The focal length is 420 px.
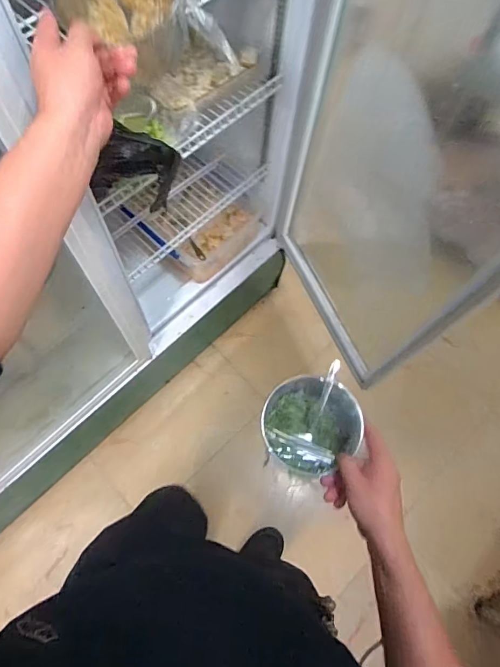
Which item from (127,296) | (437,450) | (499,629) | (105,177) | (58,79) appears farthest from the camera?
(437,450)

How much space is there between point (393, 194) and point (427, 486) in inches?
60.68

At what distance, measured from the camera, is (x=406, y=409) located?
2.105 metres

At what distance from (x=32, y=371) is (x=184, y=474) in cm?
73.9

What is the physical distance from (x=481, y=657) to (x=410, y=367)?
115.4cm

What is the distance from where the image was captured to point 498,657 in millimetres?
1374

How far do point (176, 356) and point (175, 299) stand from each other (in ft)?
1.179

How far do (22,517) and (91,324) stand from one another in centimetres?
82.8

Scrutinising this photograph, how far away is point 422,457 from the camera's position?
1.985 meters

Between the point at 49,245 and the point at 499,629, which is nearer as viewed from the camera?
the point at 49,245

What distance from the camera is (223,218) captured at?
1285 millimetres

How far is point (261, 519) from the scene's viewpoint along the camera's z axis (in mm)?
1438

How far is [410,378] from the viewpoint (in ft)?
6.989

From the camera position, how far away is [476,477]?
178.0 centimetres

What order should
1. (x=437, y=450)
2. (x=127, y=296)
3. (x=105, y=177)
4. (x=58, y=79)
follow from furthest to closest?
(x=437, y=450), (x=127, y=296), (x=105, y=177), (x=58, y=79)

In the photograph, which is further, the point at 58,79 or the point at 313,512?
the point at 313,512

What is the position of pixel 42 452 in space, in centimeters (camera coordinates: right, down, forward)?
(-54.2, 31.2, 108.8)

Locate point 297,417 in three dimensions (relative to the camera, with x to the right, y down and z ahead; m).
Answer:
(0.070, 0.123, 0.619)

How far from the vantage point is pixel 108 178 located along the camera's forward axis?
71.6cm

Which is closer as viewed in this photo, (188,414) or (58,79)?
(58,79)

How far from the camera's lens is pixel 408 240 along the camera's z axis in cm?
85.7

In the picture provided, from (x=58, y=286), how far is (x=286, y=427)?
604mm

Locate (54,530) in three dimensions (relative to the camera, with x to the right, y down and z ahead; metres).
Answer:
(-0.662, 0.666, 1.406)
